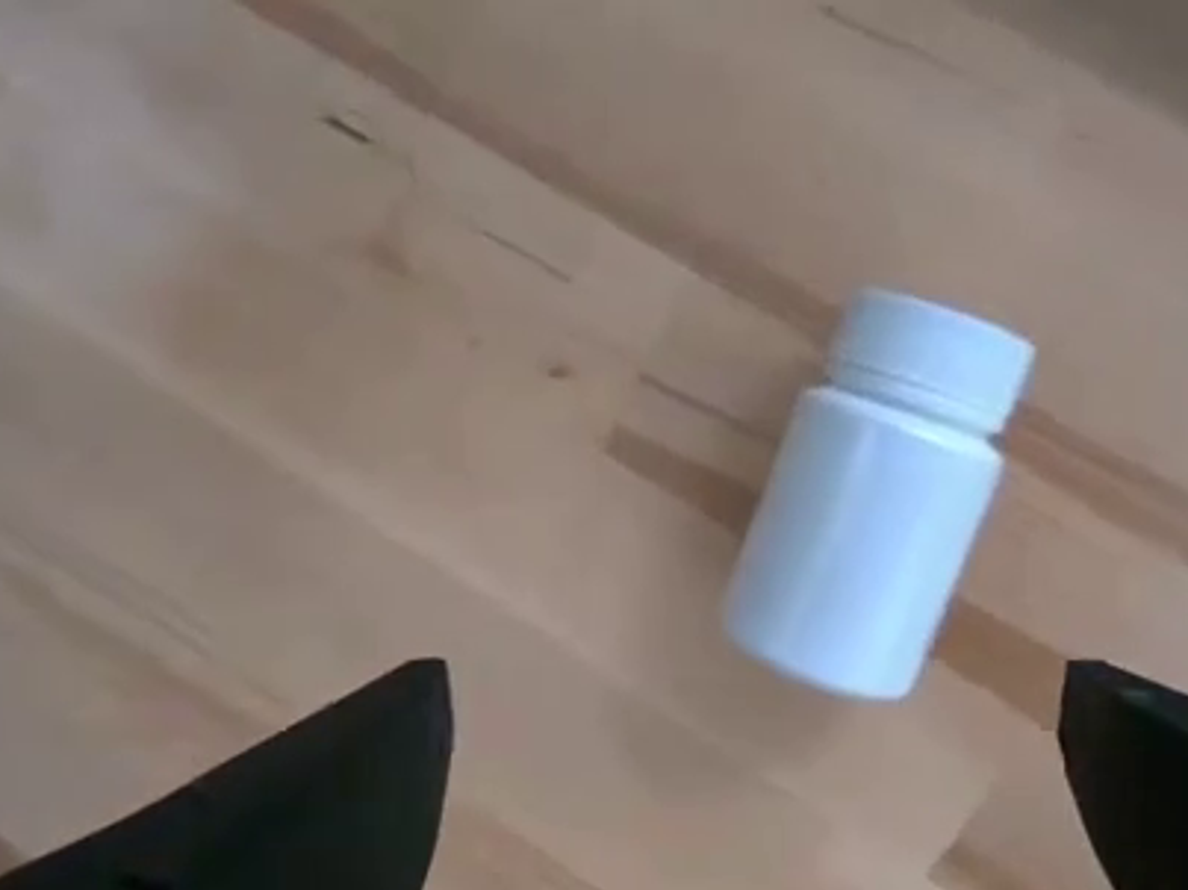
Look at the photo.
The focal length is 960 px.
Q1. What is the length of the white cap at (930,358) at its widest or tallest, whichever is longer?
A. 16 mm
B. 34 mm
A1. B

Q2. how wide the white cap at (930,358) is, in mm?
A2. 18 mm

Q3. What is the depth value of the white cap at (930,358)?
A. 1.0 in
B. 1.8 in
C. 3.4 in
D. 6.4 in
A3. D

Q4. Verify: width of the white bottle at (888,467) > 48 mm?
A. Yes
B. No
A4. B

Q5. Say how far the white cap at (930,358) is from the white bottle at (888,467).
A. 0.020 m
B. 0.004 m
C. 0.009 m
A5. A

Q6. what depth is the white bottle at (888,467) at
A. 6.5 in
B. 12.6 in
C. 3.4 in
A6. A

